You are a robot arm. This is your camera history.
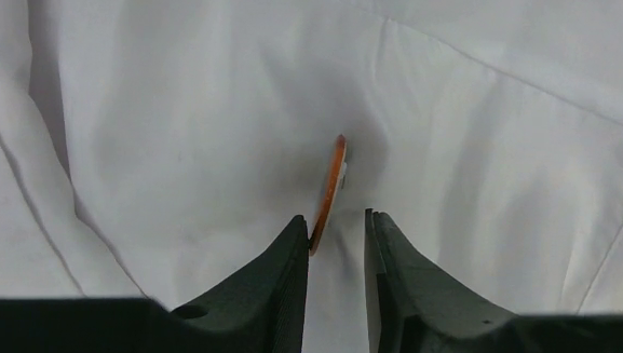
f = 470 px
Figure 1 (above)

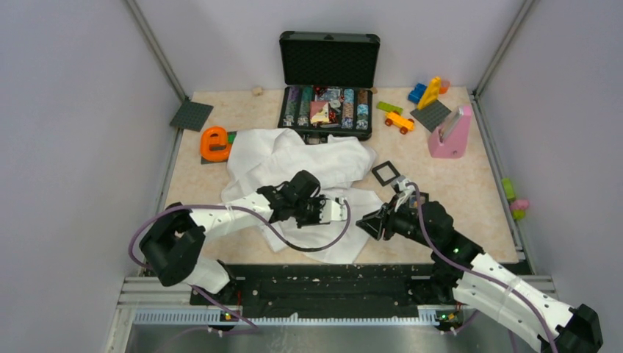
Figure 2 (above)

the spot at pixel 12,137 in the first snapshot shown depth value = 16.0 cm
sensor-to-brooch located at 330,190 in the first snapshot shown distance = 17.4 cm
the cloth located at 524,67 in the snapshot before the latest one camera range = 15.7 cm
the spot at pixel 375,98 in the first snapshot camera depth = 17.2 cm
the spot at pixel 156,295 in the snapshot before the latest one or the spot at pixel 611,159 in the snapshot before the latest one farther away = the spot at pixel 156,295 in the snapshot before the latest one
